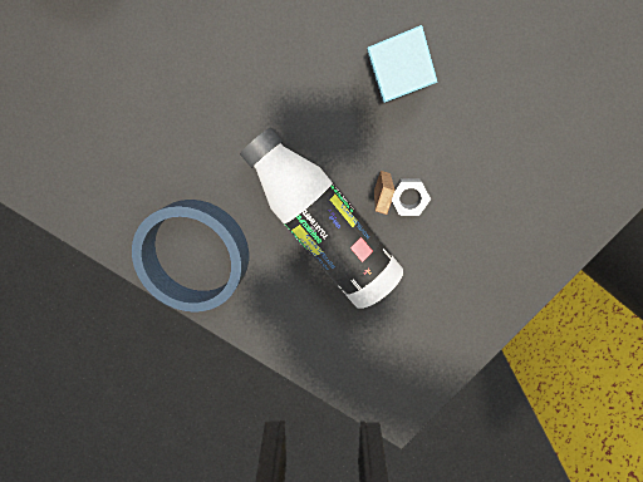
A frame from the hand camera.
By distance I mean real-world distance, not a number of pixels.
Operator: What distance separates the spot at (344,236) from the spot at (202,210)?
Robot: ~4.6 inches
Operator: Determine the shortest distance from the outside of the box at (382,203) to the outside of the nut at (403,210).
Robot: ~0.2 inches
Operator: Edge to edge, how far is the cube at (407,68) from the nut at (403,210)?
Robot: ~2.3 inches
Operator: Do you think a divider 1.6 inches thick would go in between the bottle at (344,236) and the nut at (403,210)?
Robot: No
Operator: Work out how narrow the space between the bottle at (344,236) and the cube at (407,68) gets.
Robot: ~2.5 inches
